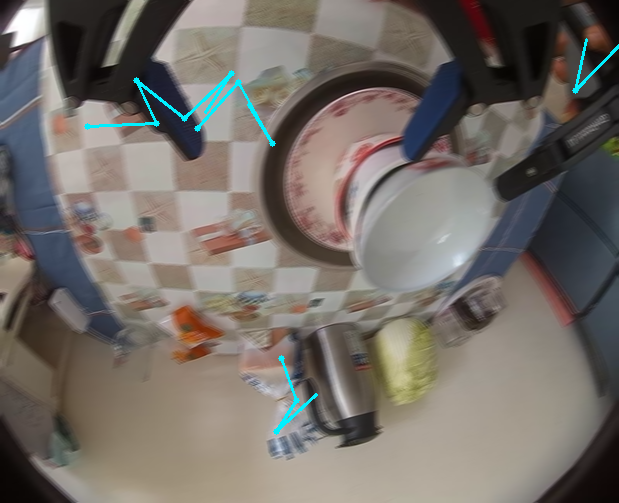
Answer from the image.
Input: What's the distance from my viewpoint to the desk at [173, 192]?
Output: Roughly 0.246 metres.
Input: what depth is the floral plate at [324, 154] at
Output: Roughly 0.223 metres.
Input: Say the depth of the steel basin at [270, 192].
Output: Roughly 0.209 metres.
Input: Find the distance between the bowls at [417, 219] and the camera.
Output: Roughly 0.166 metres.
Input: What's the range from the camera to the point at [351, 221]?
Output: Roughly 0.156 metres.
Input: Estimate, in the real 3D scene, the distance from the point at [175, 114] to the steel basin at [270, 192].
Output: Roughly 0.136 metres.
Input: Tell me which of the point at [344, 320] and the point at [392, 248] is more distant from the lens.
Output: The point at [344, 320].
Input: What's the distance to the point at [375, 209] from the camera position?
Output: Roughly 0.130 metres.
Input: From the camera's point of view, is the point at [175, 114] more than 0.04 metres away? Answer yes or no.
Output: Yes.
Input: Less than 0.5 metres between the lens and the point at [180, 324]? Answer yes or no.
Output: Yes.
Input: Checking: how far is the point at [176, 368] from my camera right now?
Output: Roughly 0.451 metres.
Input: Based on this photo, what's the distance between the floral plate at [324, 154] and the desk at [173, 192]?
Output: Roughly 0.177 metres.
